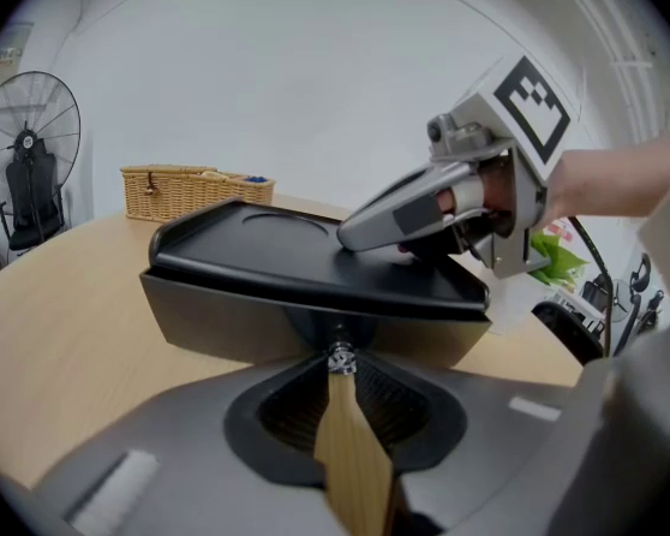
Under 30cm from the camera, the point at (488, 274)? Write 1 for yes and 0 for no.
1
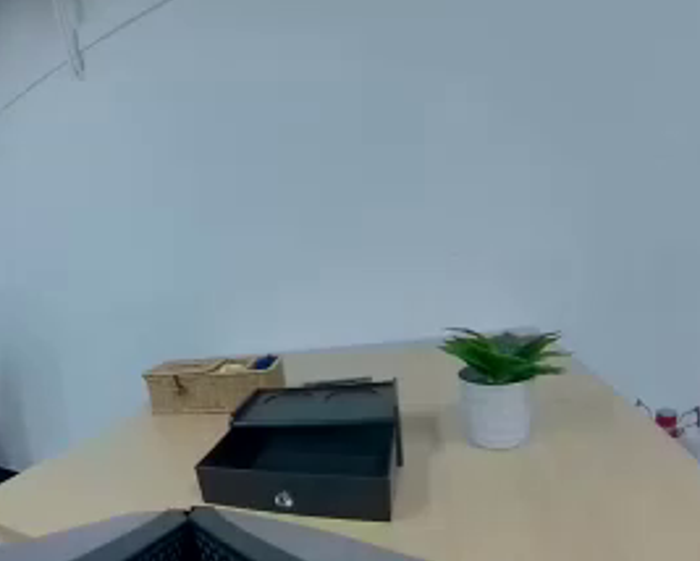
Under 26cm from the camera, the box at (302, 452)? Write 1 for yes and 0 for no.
0
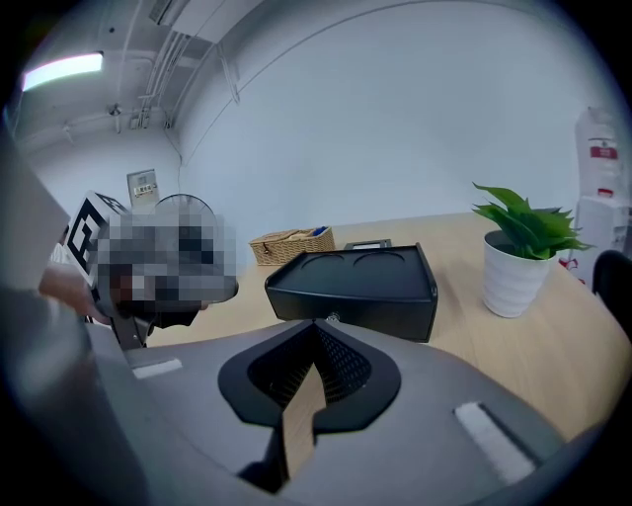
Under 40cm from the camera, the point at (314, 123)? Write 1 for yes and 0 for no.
0
